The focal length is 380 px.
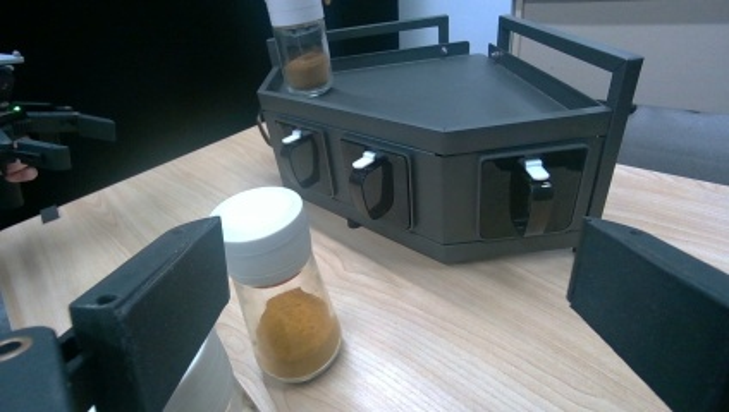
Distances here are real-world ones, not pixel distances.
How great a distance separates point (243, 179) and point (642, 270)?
52.8cm

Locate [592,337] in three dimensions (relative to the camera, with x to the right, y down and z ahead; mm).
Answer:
(161, 92, 262)

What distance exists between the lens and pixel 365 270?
13.71 inches

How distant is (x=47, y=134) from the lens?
449 millimetres

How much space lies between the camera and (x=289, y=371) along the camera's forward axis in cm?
24.7

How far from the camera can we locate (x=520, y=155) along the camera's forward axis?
10.53 inches

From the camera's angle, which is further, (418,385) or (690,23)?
(690,23)

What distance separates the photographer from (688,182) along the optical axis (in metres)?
0.391

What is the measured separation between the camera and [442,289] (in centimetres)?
31.7

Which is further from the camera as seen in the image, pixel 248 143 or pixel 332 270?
pixel 248 143

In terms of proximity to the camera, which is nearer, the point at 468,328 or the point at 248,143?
the point at 468,328

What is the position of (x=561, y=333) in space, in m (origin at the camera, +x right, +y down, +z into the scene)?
(0.142, 0.091, 0.267)

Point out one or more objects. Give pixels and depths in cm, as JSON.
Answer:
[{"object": "orange jar", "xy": [279, 284], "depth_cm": 21.3}]

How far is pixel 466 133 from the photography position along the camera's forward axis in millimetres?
261

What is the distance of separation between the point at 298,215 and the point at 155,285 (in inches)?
5.37

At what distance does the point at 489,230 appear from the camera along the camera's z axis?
1.006 feet

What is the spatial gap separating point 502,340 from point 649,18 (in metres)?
1.304

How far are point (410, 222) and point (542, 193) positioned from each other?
110mm
